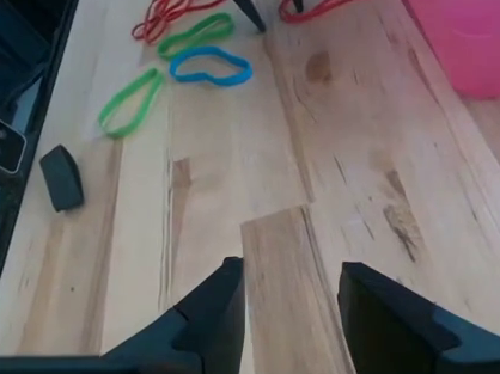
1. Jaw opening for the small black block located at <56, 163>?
About 2.3 centimeters across.
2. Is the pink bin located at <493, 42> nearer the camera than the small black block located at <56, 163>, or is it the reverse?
It's the pink bin.
